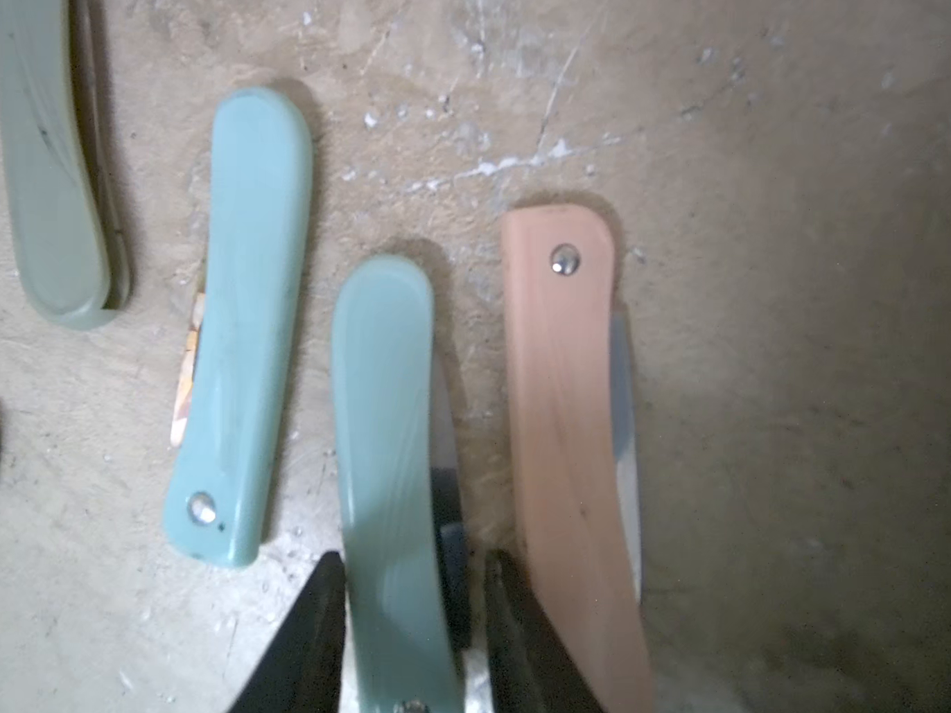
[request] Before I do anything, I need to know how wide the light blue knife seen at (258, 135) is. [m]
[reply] Approximately 0.020 m
